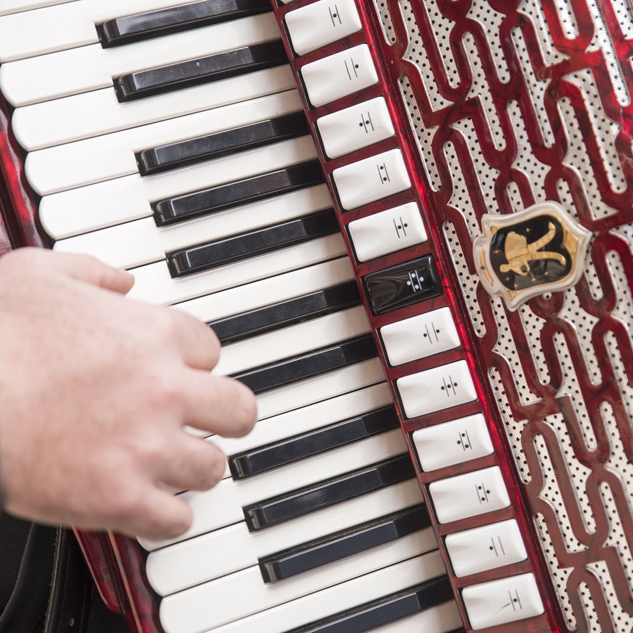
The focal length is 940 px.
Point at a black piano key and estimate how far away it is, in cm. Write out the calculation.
Position in the image: (236, 192)
Opposite edges: (154, 215), (322, 169)
Size in the image = √((322 − 154)² + (215 − 169)²) = 174 px
True size ≈ 7.2 cm
Depth = focal length × true size / size in the image = 940 × 7.2 / 174 = 38.9 cm
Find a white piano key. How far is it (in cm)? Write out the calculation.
Position in the image: (135, 112)
Opposite edges: (12, 129), (292, 80)
Size in the image = √((292 − 12)² + (129 − 80)²) = 284 px
True size ≈ 11.7 cm
Depth = focal length × true size / size in the image = 940 × 11.7 / 284 = 38.7 cm
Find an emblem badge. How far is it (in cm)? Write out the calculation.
Position in the image: (529, 252)
Opposite edges: (475, 269), (589, 234)
Size in the image = √((589 − 475)² + (269 − 234)²) = 119 px
True size ≈ 4.7 cm
Depth = focal length × true size / size in the image = 940 × 4.7 / 119 = 37.1 cm
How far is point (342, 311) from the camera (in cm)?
39.7
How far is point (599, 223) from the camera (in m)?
0.36
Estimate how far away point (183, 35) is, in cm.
39.2
